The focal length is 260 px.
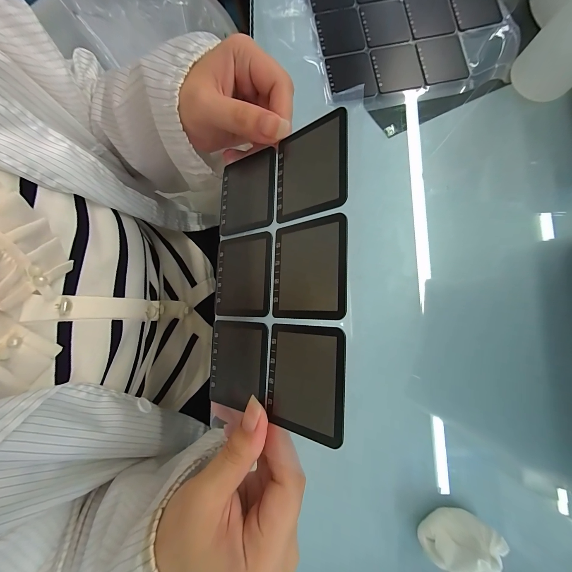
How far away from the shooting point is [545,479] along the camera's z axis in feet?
1.05

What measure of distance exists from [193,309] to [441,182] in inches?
19.73

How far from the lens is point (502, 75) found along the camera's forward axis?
283mm

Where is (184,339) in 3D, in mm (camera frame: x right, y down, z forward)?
(-131, 69, 338)

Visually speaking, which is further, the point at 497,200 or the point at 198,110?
the point at 497,200

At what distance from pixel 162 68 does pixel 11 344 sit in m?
0.21

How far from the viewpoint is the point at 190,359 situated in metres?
0.34

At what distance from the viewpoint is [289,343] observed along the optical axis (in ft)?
0.49

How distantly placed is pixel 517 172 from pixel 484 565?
431 millimetres

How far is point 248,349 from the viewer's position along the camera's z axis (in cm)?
17.0

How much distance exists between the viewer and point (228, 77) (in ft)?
0.58

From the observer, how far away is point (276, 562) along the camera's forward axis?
126mm

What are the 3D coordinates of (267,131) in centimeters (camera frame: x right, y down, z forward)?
(-1.2, -9.9, 16.7)

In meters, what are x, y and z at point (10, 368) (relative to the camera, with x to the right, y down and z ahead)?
(-0.188, 0.056, 0.178)

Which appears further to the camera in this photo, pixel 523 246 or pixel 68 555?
pixel 523 246

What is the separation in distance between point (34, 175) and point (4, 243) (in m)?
0.05

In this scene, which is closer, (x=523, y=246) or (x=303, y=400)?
(x=303, y=400)

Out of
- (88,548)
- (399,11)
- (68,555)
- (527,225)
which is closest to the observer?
(88,548)

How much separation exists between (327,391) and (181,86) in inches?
8.29

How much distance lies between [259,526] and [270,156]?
0.710 ft

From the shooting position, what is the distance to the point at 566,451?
0.31m

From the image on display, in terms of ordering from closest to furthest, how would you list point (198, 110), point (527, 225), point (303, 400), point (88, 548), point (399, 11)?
point (303, 400) → point (198, 110) → point (88, 548) → point (399, 11) → point (527, 225)

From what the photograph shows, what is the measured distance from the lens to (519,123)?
31.8cm
